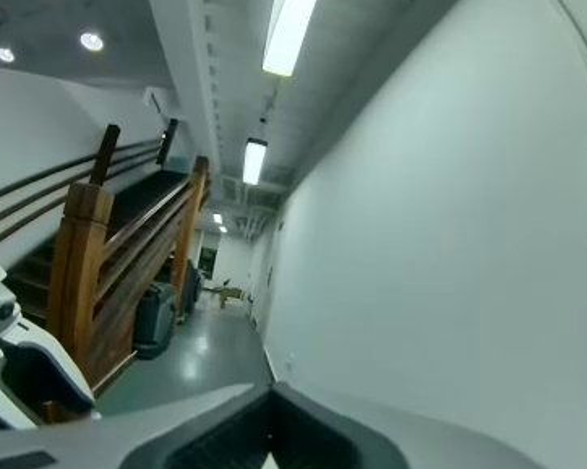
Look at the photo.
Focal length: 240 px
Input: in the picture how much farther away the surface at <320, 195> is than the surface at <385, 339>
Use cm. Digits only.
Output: 128
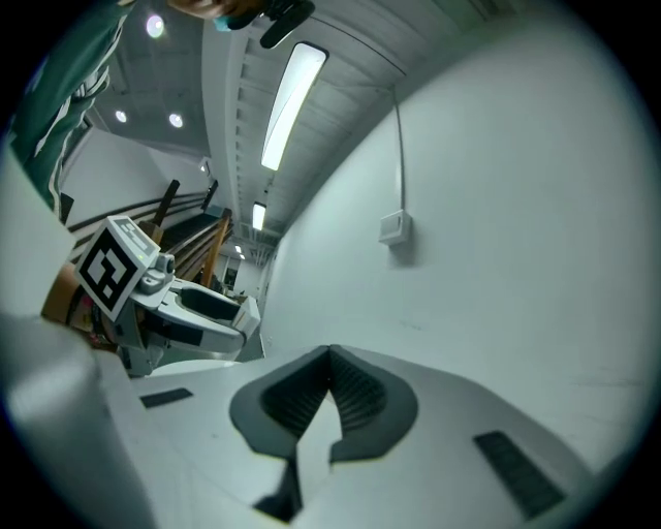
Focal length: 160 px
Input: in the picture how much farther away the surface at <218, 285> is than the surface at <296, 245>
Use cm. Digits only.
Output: 159
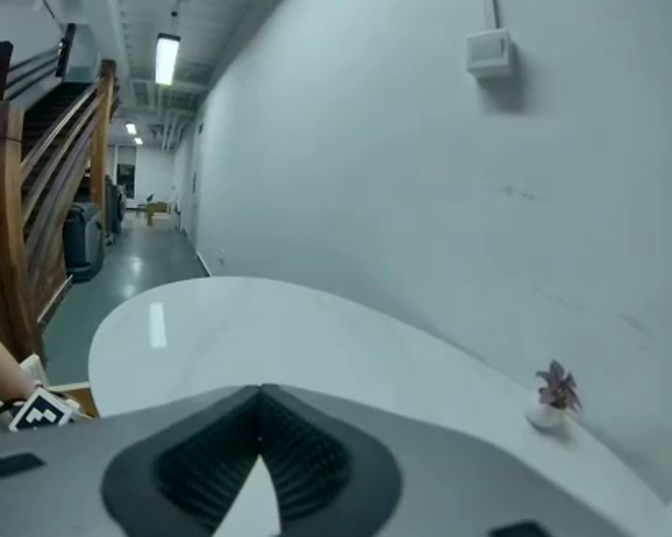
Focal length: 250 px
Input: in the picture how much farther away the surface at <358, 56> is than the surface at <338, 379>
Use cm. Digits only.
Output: 33
